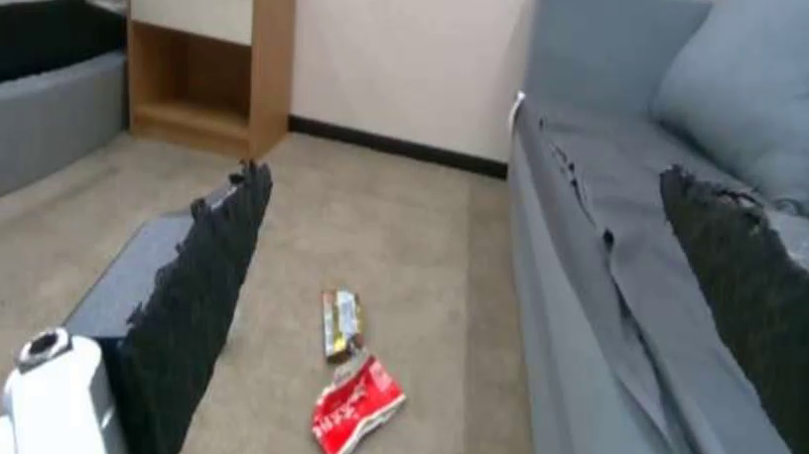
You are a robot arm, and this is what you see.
The longest side of the red-white wrapper is approximately 15.0 centimeters.
The wooden nightstand is at a depth of 141.3 centimeters.
